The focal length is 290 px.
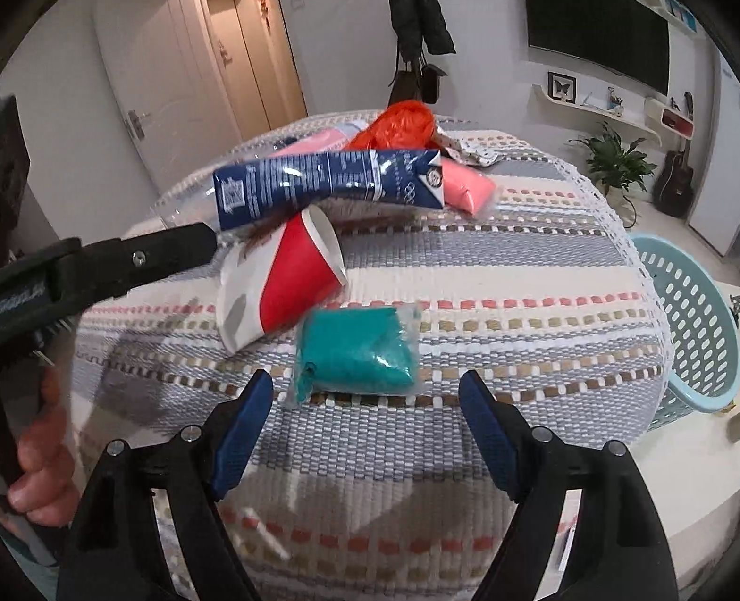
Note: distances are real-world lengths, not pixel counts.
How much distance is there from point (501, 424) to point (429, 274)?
11.2 centimetres

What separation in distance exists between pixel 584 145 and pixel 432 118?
6.293 ft

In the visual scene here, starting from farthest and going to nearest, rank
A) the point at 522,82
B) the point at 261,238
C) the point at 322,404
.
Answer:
1. the point at 522,82
2. the point at 261,238
3. the point at 322,404

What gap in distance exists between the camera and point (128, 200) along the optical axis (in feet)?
3.605

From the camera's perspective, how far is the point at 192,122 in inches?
55.64

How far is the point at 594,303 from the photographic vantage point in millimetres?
142

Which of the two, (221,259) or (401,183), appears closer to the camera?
(401,183)

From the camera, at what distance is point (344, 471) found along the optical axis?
11.0 centimetres

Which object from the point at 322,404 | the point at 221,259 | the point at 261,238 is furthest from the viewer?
the point at 221,259

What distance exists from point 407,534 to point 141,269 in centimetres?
14.4

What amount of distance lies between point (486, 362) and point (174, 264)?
145 millimetres

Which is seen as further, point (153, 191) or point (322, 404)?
point (153, 191)

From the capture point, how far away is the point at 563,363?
0.124 metres

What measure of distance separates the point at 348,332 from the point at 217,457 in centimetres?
7.6

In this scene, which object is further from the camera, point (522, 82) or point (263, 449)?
point (522, 82)

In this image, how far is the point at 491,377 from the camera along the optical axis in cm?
12.8

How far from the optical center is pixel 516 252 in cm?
17.7

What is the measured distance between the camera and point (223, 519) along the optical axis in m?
0.095

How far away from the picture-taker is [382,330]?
0.125m

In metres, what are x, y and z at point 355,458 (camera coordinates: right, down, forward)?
(-0.006, 0.069, 0.114)

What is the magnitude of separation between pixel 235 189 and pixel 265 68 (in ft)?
11.344

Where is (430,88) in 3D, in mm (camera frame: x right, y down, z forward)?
(298, -1047, 1134)

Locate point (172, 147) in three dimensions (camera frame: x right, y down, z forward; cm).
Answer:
(-120.9, -94.1, 129.7)
